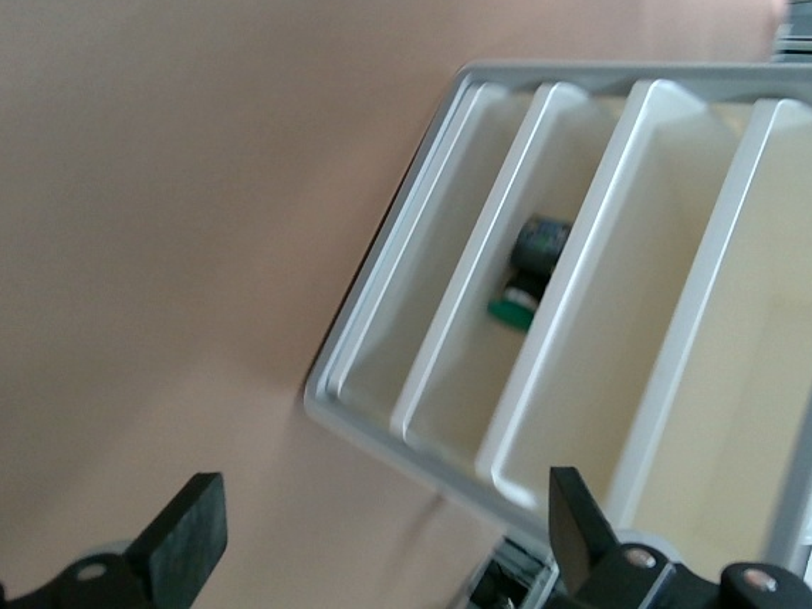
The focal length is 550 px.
Q: Sideways adjustment for the green-capped button at column 523, row 281? Round it.
A: right 8 cm
Q: Along the line the hand is pointing, how far ahead of the fingertips does the green-capped button at column 523, row 281 lie? Round it.
A: about 22 cm
Q: wrist camera vertical offset from the gripper axis to the green-capped button at column 523, row 281
Round it.
A: up 4 cm
